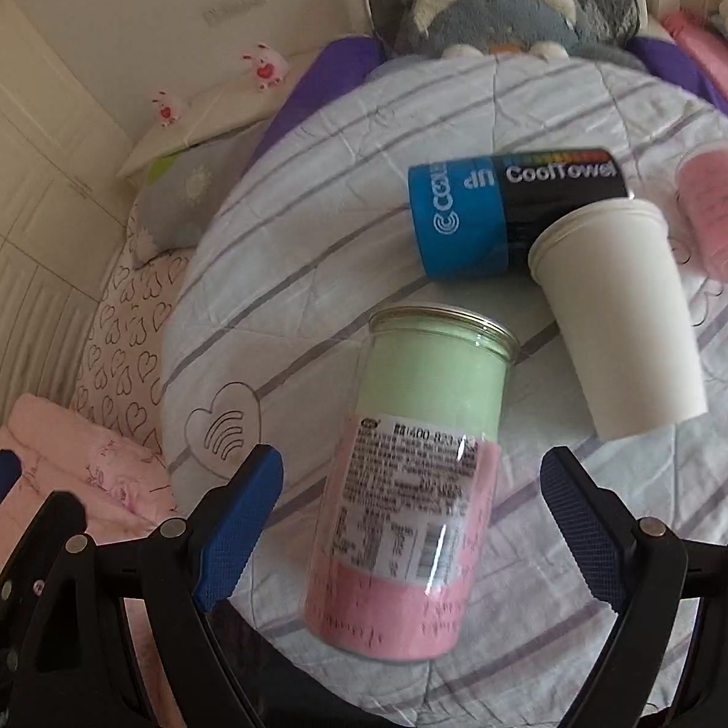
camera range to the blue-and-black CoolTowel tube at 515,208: 158 mm
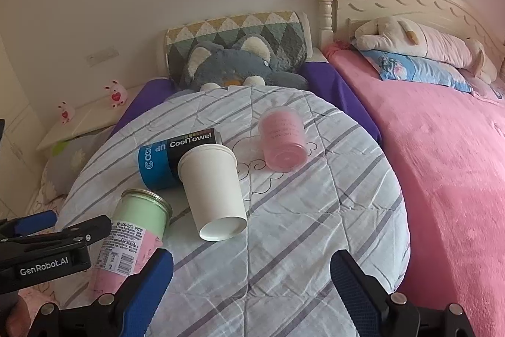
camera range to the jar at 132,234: 203 mm
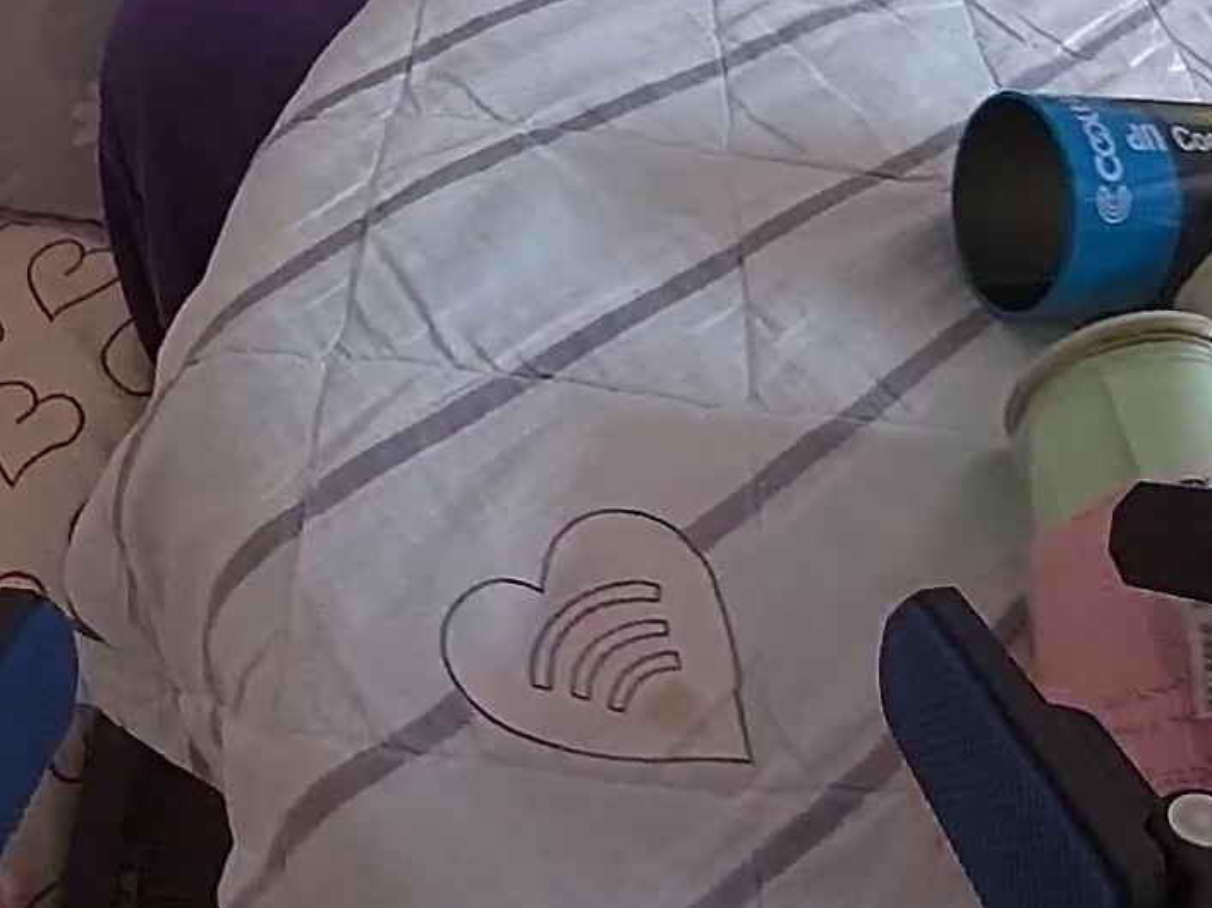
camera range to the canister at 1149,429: 194 mm
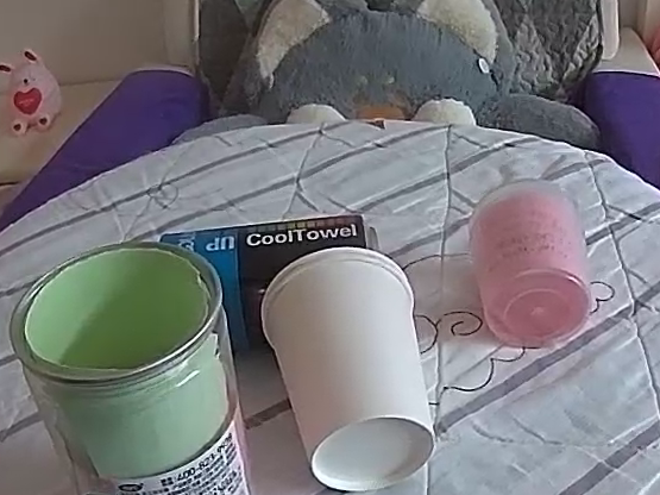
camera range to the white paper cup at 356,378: 300 mm
